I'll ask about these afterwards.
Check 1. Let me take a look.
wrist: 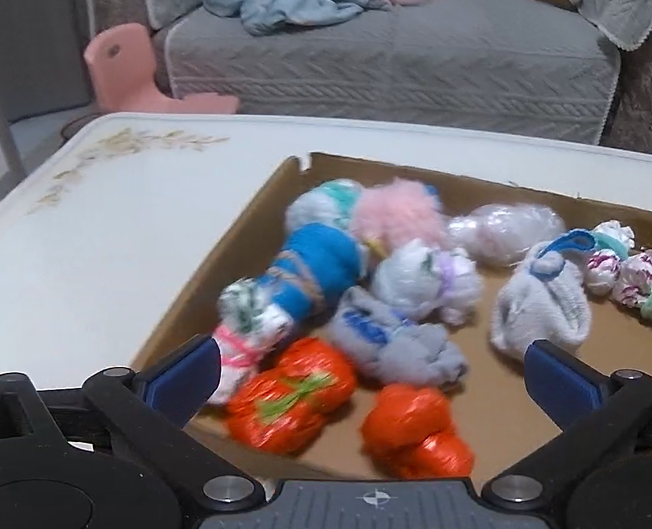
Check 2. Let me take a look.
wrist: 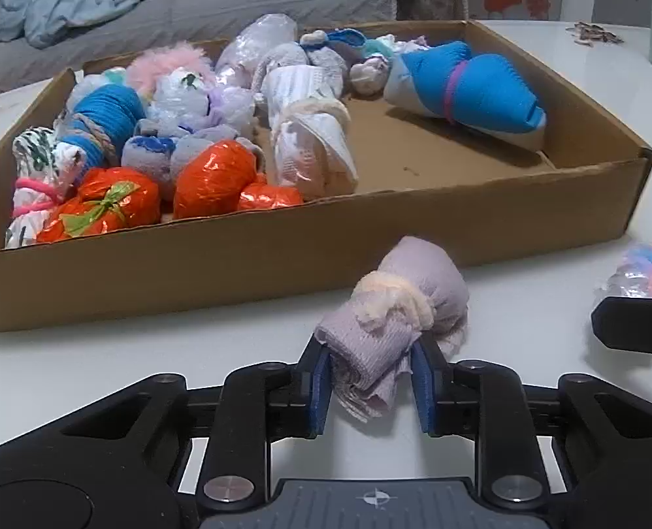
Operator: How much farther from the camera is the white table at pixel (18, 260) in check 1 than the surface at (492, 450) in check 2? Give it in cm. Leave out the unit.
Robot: 30.5
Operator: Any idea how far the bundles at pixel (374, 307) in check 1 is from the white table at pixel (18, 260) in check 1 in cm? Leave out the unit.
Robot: 32.0
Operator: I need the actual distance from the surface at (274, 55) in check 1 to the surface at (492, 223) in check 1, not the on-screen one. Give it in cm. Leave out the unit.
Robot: 95.4
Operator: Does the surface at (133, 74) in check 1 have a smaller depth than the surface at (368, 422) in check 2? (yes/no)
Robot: no
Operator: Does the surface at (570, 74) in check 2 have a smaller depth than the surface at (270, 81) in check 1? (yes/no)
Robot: yes
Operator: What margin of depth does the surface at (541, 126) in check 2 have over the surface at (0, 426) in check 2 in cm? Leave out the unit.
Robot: 8.0
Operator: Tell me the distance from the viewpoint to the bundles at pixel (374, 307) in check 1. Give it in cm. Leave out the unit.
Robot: 26.6
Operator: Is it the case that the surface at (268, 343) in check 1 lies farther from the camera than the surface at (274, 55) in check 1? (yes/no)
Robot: no
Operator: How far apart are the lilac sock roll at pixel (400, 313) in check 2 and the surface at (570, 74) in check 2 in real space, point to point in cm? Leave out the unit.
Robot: 36.3
